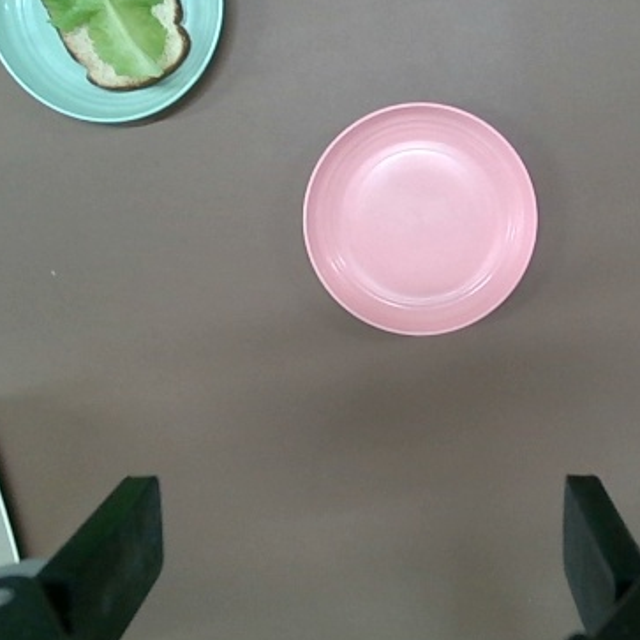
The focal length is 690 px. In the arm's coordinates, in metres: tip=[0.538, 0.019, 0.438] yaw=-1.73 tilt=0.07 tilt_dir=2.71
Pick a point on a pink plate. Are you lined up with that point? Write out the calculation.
Pink plate: pixel (422, 217)
Spot straight below the gripper: (405, 226)
Gap right in the image ≈ 0.014 m
Gap up in the image ≈ 0.006 m
Image right, in the arm's axes = (cos(yaw), sin(yaw)) = (cos(-1.73), sin(-1.73)) = (-0.159, -0.987)
Image up, in the arm's axes = (-sin(yaw), cos(yaw)) = (0.987, -0.159)
Move = gap right × image right + gap up × image up = 0.014 × (-0.159, -0.987) + 0.006 × (0.987, -0.159) = (0.004, -0.015) m
Goal = tip + move = (0.538, 0.019) + (0.004, -0.015) = (0.542, 0.004) m
Distance to move = √(0.004² + (-0.015)²) = 0.016 m
Lined up (within 0.02 m)? 0.016 < 0.02, so yes
